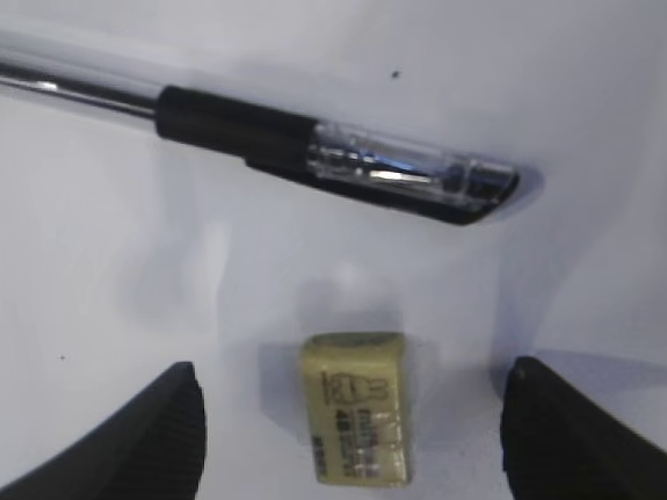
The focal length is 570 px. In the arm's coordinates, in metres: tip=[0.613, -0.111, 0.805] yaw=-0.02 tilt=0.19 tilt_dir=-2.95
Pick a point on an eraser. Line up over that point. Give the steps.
Eraser: pixel (359, 405)
Going straight down, the gripper lands at: (349, 375)
Gap right in the picture ≈ 0.003 m
Gap up in the picture ≈ -0.005 m
Picture right, in the arm's axes = (cos(yaw), sin(yaw)) = (cos(-0.02), sin(-0.02)) = (1.000, -0.020)
Picture up, in the arm's axes = (-sin(yaw), cos(yaw)) = (0.020, 1.000)
Move = gap right · picture right + gap up · picture up = 0.003 · (1.000, -0.020) + (-0.005) · (0.020, 1.000) = (0.003, -0.005) m
Target = tip + move = (0.613, -0.111) + (0.003, -0.005) = (0.616, -0.116) m
Length of the move = √(0.003² + (-0.005)²) = 0.006 m
Already lined up (within 0.02 m)? 0.006 < 0.02, so yes
